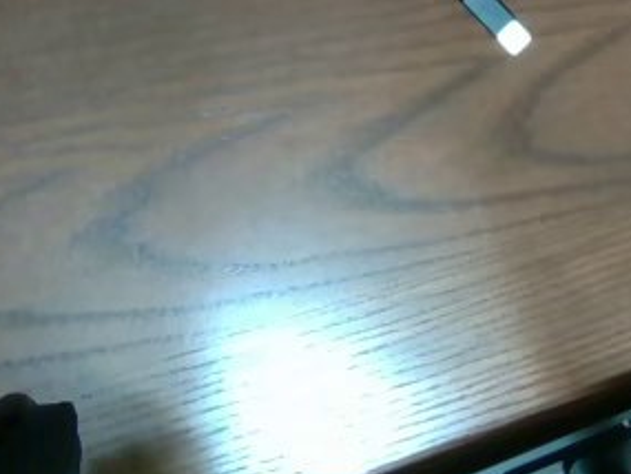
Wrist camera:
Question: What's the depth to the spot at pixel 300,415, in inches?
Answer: 14.9 in, roughly.

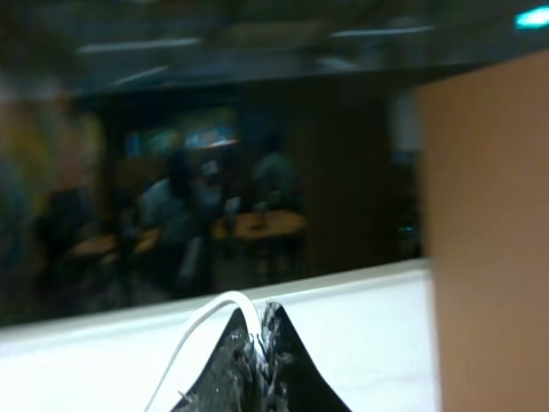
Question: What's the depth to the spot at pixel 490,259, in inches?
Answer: 26.3 in, roughly.

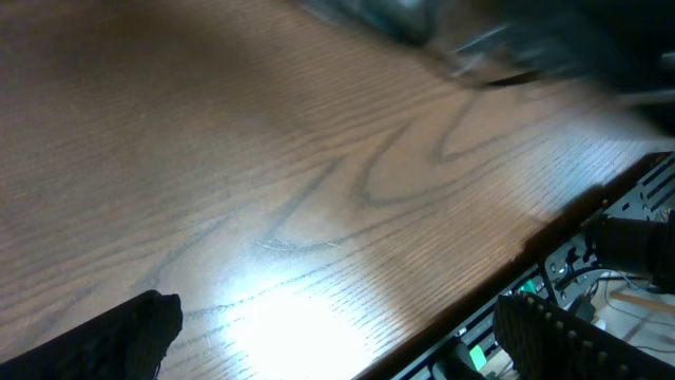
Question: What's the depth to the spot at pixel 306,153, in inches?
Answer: 12.2 in, roughly.

